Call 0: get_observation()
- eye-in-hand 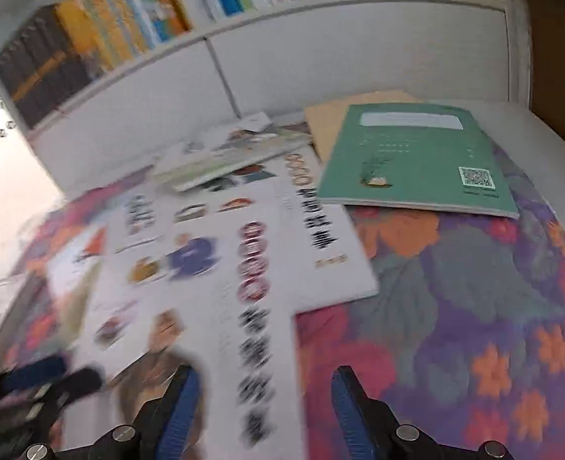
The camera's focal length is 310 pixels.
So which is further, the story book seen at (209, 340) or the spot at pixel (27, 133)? The spot at pixel (27, 133) is further.
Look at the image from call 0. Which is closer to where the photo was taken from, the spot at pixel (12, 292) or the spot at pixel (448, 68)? The spot at pixel (12, 292).
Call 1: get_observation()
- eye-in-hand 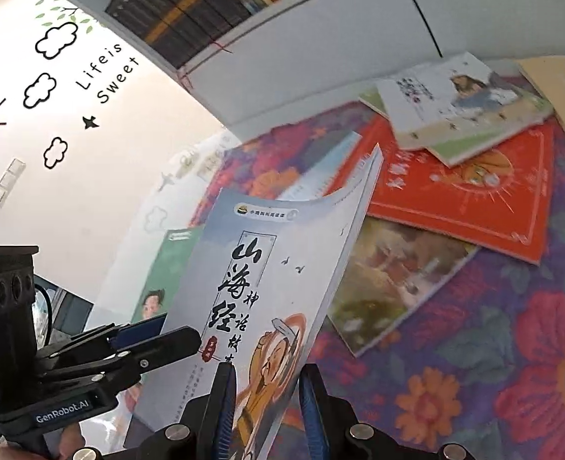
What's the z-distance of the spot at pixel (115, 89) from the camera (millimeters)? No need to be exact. Roughly 1506 millimeters.
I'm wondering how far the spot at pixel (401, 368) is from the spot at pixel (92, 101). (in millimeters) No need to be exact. roughly 1869 millimeters
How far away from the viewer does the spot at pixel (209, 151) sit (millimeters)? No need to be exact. Looks like 689 millimeters.
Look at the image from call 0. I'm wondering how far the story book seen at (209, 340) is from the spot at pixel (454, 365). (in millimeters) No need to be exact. Around 147 millimeters, point to point.
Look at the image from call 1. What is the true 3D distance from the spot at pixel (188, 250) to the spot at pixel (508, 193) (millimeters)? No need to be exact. The distance is about 372 millimeters.
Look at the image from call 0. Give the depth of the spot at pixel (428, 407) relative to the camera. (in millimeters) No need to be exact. Somewhere near 122 millimeters.
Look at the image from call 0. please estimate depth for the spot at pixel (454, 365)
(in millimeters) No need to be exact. 135 millimeters, roughly.
